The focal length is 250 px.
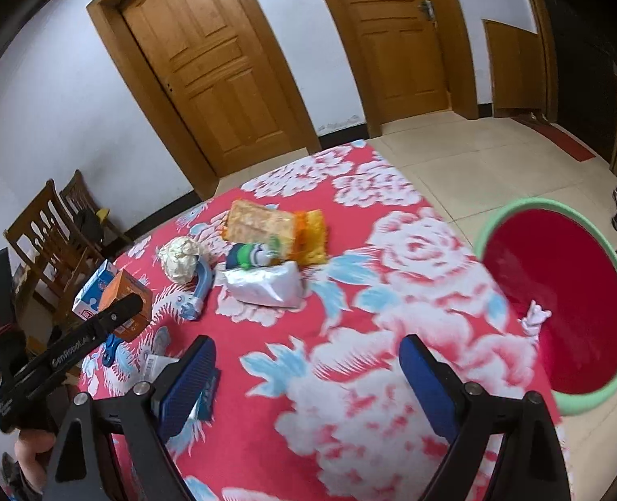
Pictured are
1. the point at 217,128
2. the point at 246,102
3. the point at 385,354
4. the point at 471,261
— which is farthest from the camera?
the point at 217,128

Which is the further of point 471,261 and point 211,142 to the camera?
point 211,142

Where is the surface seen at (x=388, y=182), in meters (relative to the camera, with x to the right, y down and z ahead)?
(0.096, -0.083, 0.281)

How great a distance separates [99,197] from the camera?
60.94 inches

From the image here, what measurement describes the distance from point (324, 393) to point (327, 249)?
13.3 cm

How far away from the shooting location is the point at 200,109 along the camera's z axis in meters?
1.535

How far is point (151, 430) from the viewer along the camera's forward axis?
1.81 inches

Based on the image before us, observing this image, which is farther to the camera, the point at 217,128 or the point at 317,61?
the point at 217,128

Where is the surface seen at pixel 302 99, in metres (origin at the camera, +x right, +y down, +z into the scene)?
(-0.037, -0.971, 1.372)

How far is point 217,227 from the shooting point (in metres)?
0.345

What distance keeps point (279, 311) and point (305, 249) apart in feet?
0.194

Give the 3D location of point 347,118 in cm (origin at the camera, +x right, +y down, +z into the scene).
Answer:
(26.6, -90.2, 150.6)

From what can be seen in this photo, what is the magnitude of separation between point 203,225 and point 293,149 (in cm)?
162.8

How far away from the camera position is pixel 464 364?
0.126m

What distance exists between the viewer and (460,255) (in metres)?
0.181

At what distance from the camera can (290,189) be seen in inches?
13.44

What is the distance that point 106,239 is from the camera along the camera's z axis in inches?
72.45

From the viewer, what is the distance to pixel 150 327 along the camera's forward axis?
0.836ft

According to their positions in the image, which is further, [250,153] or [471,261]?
[250,153]

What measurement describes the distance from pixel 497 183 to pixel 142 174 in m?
2.313

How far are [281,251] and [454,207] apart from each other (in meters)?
1.014

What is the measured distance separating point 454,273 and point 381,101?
1.909 meters

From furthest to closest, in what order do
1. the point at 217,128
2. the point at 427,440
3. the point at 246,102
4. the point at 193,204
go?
the point at 193,204 → the point at 217,128 → the point at 246,102 → the point at 427,440
